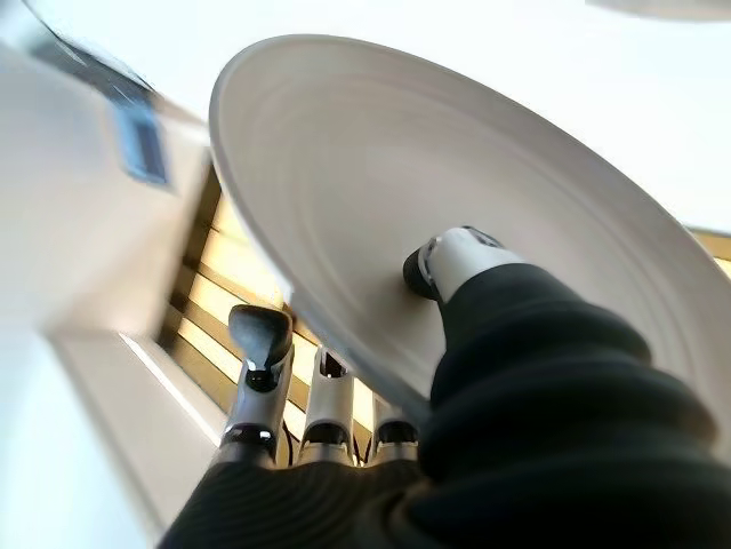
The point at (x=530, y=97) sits 13 inches from the camera.
